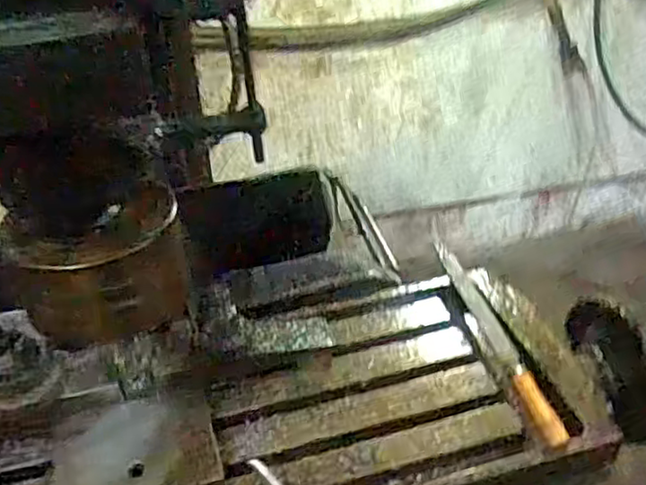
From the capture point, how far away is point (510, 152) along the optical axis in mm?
2030

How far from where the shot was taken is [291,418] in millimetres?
582

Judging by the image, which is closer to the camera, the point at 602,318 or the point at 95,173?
the point at 95,173

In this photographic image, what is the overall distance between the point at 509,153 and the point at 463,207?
0.218 metres

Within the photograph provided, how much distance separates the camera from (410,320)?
686mm

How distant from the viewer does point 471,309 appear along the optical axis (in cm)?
70.5

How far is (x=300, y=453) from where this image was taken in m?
0.560

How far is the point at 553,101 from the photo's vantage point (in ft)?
6.351

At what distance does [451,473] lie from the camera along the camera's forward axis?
0.557 m

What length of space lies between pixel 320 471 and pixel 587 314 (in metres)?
0.355

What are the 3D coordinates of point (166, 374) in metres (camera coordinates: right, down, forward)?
(-0.135, 0.114, 0.581)

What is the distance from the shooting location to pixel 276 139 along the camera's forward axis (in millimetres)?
1819

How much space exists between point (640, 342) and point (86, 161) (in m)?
0.551

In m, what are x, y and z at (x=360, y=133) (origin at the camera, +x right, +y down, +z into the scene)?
(0.103, -0.301, 1.856)

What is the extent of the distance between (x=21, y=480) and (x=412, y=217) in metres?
1.614

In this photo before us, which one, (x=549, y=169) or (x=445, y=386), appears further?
(x=549, y=169)

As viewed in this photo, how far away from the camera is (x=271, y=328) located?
0.623 metres

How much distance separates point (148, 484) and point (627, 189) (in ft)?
6.737

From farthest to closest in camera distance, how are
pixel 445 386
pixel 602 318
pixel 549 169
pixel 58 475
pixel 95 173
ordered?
pixel 549 169
pixel 602 318
pixel 445 386
pixel 58 475
pixel 95 173

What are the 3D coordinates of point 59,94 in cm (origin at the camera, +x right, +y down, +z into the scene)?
(-18.0, -10.1, 45.8)

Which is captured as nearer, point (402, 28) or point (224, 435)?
point (224, 435)

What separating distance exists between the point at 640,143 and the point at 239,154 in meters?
1.256

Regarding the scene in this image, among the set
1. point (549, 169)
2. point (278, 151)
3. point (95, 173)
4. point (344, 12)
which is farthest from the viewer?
point (549, 169)
